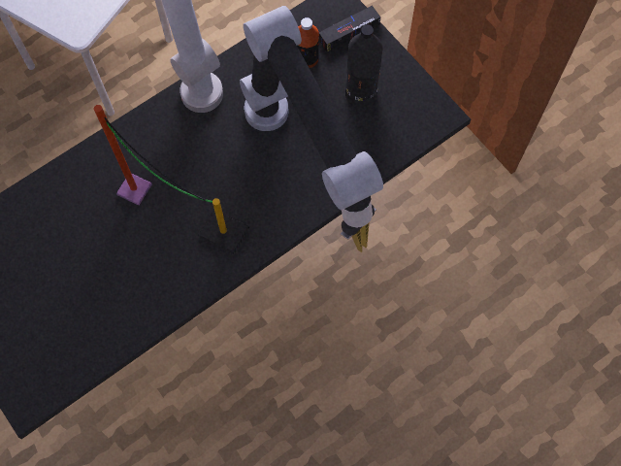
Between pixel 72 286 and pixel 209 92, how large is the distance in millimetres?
636

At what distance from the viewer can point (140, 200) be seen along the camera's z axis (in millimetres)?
2377

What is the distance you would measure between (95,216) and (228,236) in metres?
0.360

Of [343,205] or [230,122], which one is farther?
[230,122]

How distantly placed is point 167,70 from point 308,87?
5.357 feet

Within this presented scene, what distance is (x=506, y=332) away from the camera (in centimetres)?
306.5

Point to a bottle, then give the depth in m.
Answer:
[309, 42], 2.424 m

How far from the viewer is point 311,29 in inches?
94.82

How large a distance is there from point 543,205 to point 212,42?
55.39 inches

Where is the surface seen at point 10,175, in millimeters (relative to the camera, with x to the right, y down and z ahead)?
(-1100, -211, 3292)

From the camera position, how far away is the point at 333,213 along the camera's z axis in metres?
2.375

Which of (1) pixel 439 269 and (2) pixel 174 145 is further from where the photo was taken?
(1) pixel 439 269

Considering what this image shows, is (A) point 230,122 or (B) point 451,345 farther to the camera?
(B) point 451,345

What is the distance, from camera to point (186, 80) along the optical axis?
2336 millimetres

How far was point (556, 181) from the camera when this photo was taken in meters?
3.273

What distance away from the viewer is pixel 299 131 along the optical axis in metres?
2.465

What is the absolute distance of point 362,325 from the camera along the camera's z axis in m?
3.076

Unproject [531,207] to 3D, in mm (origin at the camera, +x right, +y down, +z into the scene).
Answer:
(795, -93, 3235)
